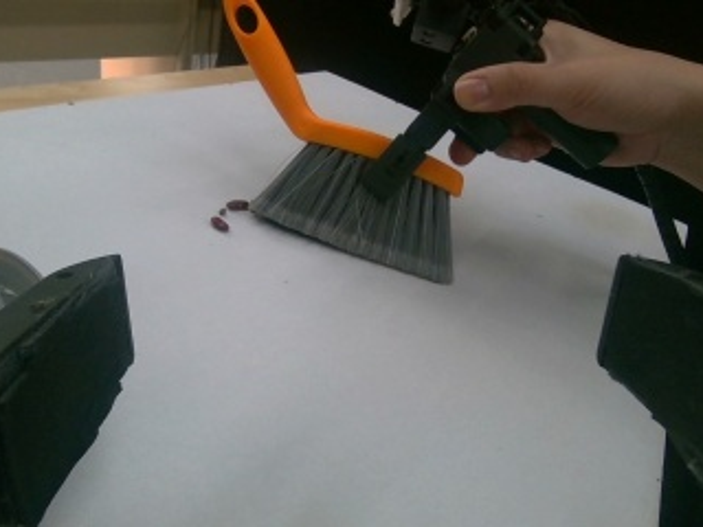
Tell me the distance from the viewpoint to the spot at <291, 183>. Reply in plain English. I'd estimate 324mm.
How far away does the spot at <128, 117> sit from the point where this was shot? Reply in plain English. Estimated at 410mm.
What's the z-distance of the spot at <321, 244> from the camera? Reply in plain English. The spot at <321, 244> sits about 326mm away.
How much distance separates the camera from the spot at <317, 135>? Reply in plain English. That's 313mm.
How far does the spot at <236, 506> lie from the point of view of this shot? Reply in plain English. Approximately 171mm.
What distance is the spot at <253, 334> from the camera at? Reply in plain English. The depth is 241mm.
